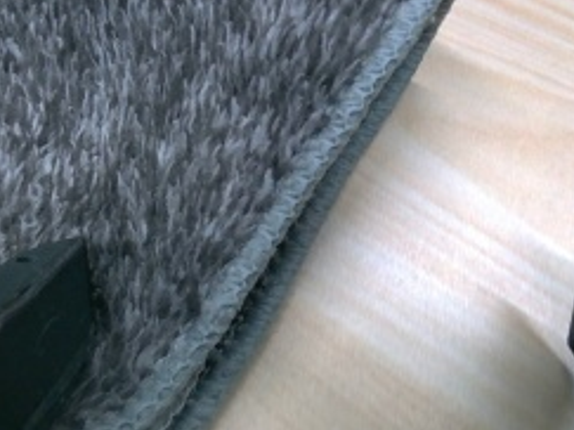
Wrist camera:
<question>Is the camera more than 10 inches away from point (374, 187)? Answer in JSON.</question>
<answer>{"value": false}</answer>
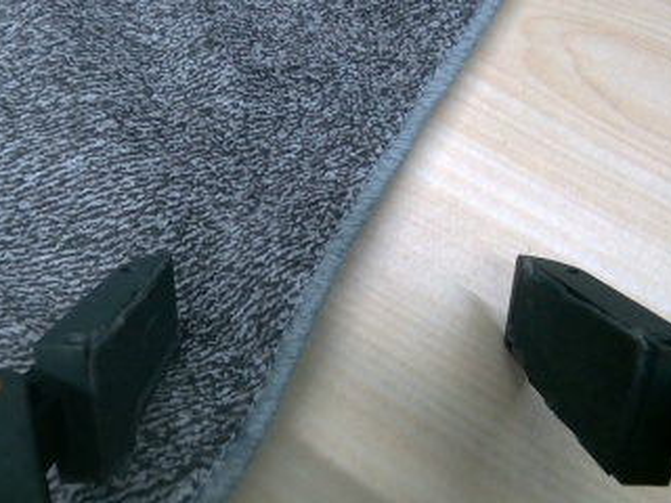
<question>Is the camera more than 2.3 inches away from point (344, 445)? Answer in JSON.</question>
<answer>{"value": true}</answer>
